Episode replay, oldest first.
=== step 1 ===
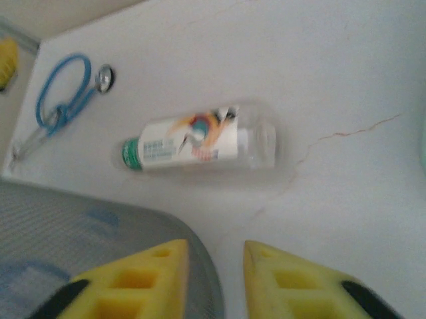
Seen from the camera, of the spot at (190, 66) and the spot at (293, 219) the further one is the spot at (190, 66).
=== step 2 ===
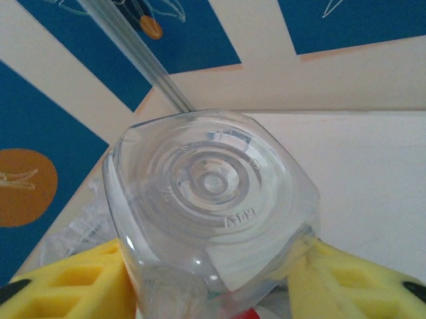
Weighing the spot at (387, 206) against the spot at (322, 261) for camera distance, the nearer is the spot at (322, 261).
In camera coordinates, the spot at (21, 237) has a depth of 54.4 centimetres.
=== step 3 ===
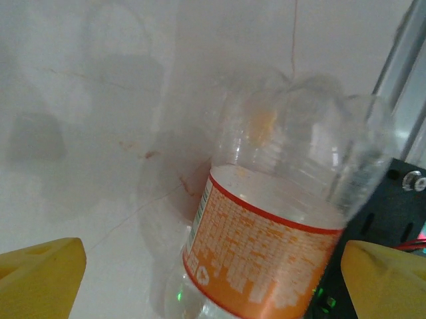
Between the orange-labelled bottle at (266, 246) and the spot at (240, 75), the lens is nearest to the orange-labelled bottle at (266, 246).
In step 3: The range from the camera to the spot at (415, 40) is 15.0 centimetres.
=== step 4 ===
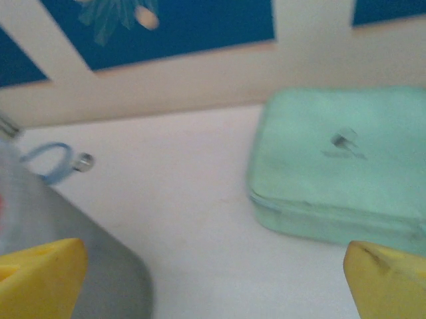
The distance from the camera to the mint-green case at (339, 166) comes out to 34.6 centimetres.
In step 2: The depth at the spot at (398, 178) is 39.0 centimetres.
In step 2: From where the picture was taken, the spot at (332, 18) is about 39.5 centimetres away.
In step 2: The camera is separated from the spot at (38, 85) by 53.5 centimetres.
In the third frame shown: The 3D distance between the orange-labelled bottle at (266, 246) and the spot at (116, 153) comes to 7.4 centimetres.
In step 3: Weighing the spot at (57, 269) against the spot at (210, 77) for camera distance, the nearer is the spot at (57, 269).
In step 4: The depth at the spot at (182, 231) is 44.8 centimetres.
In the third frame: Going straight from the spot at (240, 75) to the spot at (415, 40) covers 11.1 centimetres.
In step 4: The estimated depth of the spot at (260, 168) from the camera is 37.4 centimetres.
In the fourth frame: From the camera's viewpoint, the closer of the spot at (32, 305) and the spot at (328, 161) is the spot at (32, 305).
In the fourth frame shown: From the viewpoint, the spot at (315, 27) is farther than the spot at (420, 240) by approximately 15.8 centimetres.
